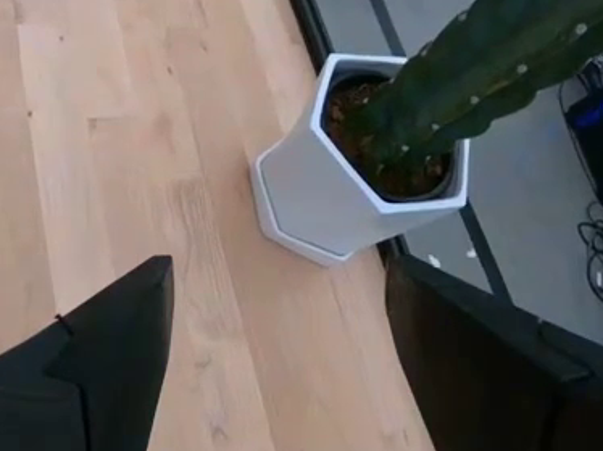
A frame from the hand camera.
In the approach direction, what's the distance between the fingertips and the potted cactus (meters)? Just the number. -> 0.258
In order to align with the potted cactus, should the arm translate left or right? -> right
